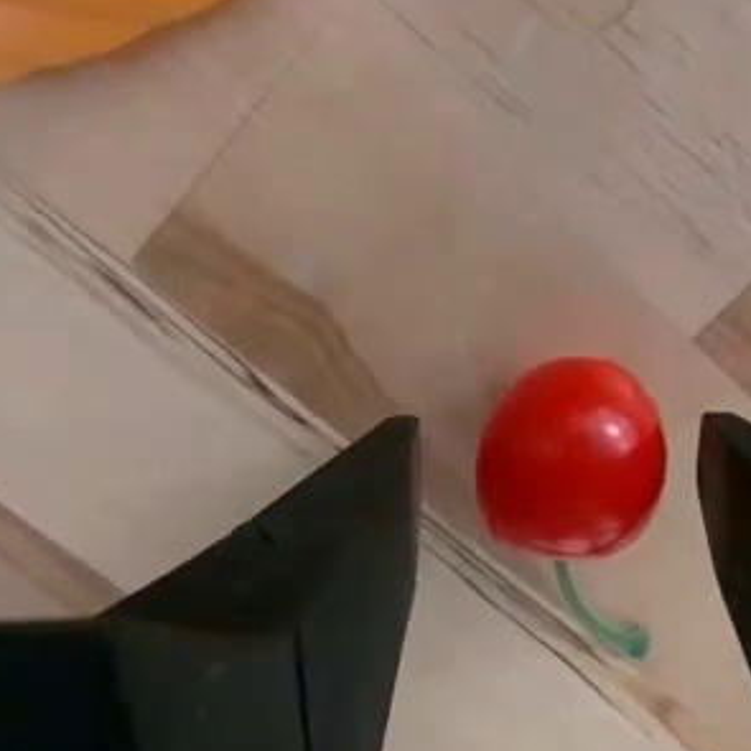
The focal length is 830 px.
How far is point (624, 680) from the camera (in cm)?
12.8
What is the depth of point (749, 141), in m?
0.104
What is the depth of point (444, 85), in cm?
10.2
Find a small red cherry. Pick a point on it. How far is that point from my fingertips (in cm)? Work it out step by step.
Where the fingertips would meet: pixel (572, 449), depth ≈ 10.9 cm
Small red cherry: pixel (571, 456), depth ≈ 9.7 cm
Ahead = object depth - fingertip depth = 9.7 - 10.9 = -1.2 cm
Right of the fingertips ≈ -0.1 cm
Down from the fingertips ≈ -0.1 cm
Total distance = sqrt(ahead^2 + right^2 + down^2) = sqrt((-1.2)^2 + (-0.1)^2 + (-0.1)^2) = 1.2 cm
